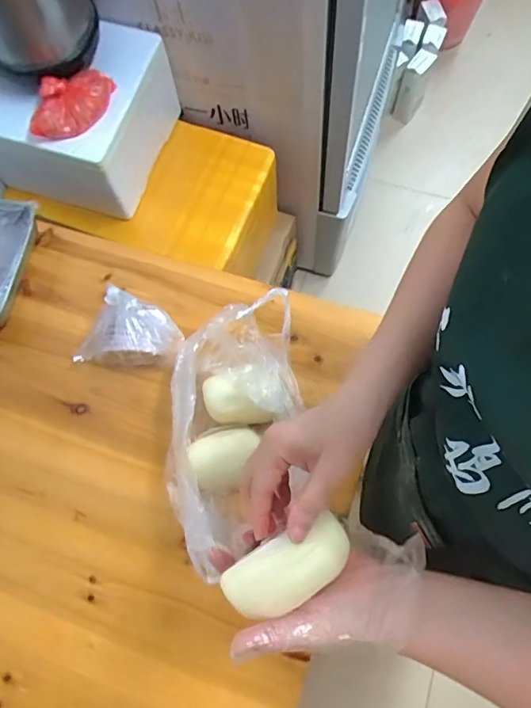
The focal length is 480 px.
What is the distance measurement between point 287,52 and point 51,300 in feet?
1.76

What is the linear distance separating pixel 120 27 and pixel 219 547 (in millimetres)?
780

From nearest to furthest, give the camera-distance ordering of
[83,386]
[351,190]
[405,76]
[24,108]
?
[83,386]
[24,108]
[351,190]
[405,76]

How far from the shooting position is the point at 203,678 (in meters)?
0.54

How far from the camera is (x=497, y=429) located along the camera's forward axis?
279 millimetres

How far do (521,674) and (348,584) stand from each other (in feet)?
0.39

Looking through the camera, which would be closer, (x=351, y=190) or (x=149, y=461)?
(x=149, y=461)

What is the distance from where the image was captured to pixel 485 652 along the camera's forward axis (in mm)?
326

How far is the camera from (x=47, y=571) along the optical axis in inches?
22.73

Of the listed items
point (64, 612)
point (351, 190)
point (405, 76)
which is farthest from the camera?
point (405, 76)

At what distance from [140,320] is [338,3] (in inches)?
19.82

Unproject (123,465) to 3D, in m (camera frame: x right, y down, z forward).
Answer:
(-0.182, 0.142, 0.615)

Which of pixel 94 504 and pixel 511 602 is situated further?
pixel 94 504

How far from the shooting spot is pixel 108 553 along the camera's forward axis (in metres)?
0.58

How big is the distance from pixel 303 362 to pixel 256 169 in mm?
487

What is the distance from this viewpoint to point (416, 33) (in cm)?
144.3

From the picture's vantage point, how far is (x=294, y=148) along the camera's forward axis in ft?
3.52

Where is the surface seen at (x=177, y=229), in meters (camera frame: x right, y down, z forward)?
(-0.168, -0.240, 0.922)

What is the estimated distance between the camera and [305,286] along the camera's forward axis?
1.49 metres

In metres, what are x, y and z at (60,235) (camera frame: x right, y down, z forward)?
(-0.305, -0.177, 0.716)

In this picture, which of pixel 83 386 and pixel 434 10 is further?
pixel 434 10

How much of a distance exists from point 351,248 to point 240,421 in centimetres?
103.0

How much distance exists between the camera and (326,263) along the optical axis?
1.48m
